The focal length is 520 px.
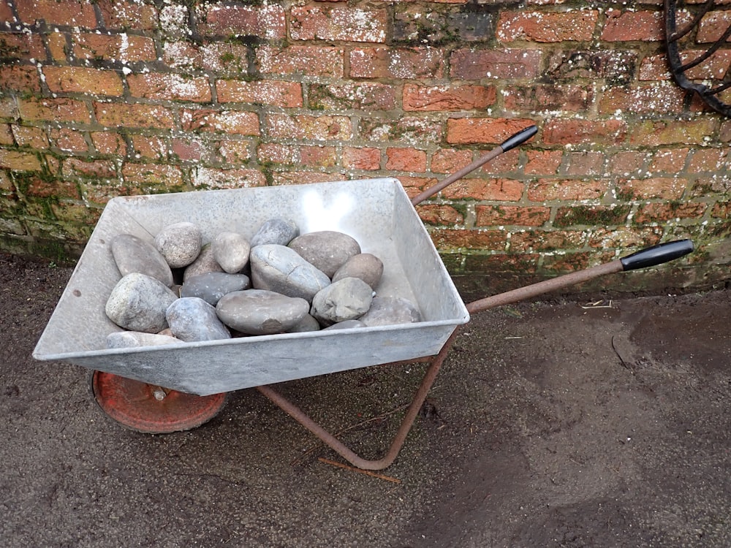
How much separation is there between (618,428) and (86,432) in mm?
1757

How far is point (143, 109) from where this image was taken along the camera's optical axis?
1838 mm

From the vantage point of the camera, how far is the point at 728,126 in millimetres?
1833

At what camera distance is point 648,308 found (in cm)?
221

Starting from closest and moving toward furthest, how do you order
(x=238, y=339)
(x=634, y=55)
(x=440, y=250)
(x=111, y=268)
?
1. (x=238, y=339)
2. (x=111, y=268)
3. (x=634, y=55)
4. (x=440, y=250)

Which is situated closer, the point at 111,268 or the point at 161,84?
the point at 111,268

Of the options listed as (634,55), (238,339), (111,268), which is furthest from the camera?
(634,55)

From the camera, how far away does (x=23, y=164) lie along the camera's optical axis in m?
2.04

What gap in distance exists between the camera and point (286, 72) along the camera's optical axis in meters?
1.74

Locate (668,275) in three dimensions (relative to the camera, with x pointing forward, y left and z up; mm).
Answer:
(2225, -1306, -5)

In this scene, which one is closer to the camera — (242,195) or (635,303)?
(242,195)

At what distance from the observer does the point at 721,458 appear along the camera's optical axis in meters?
1.64

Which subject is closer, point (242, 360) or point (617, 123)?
point (242, 360)

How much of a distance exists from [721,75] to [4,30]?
2.39 metres

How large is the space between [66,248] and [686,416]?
254 cm

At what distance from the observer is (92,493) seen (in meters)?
1.52

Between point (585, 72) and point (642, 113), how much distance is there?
0.86 ft

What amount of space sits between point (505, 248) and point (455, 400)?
26.6 inches

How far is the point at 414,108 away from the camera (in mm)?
1790

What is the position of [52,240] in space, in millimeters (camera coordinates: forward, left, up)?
(2262, 1369, 146)

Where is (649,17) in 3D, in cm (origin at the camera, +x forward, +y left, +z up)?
(162, -89, 80)

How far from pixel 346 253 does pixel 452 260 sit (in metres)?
0.81

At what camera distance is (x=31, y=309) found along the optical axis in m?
2.11
